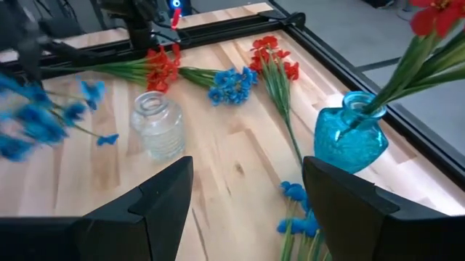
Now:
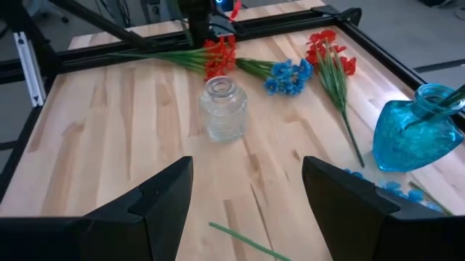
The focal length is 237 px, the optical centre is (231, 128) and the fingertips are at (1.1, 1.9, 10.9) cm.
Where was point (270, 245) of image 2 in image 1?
out of view
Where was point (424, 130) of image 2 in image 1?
[354, 137]
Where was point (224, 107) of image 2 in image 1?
[155, 125]
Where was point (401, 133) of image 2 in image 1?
[334, 141]
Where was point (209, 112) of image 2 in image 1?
[140, 131]
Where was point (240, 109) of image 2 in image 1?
[174, 125]
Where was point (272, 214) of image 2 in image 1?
[213, 236]
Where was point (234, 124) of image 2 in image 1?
[170, 141]
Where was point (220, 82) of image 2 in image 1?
[150, 98]
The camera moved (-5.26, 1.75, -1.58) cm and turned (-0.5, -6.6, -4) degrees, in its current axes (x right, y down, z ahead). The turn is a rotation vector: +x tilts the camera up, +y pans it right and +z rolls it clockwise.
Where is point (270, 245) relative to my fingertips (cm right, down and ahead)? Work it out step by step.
Match in image 1: out of view, so can't triangulate
Depth by eye ≈ 28.7 cm
Right of the camera ≈ 4.8 cm
Down from the camera ≈ 14.3 cm
From the fingertips = (right, down, depth) − fingertips = (4.8, 14.3, 28.7) − (1.1, 1.9, 10.9) = (3.7, 12.4, 17.8) cm
Between the fingers? no
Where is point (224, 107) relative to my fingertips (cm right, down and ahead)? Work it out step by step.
Match in image 1: (155, 125)
Lens distortion: small
With the camera's turn undone = (155, 125) rotated by (0.5, 6.6, 4) degrees = (185, 119)
Shift in x = 185 − 224 = -39 px
Pixels from centre = 185 − 231 = -46 px
Depth = (focal length × move right − pixels from centre × move ahead) ÷ shift = (237 × (-5.26) − (-46) × (-1.58)) ÷ (-39) = (-1246.62 − 72.68) ÷ (-39) = -1319.3 ÷ (-39) = 33.8 cm
Right of the camera = (x − centre x) × depth ÷ focal length = (224 − 231) × 33.8 ÷ 237 = -1.0 cm
Down from the camera = (y − centre y) × depth ÷ focal length = (107 − 128) × 33.8 ÷ 237 = -3.0 cm
From the fingertips = (right, down, depth) − fingertips = (-1.0, -3.0, 33.8) − (1.1, 1.9, 10.9) = (-2.1, -4.9, 22.9) cm
Between the fingers? no
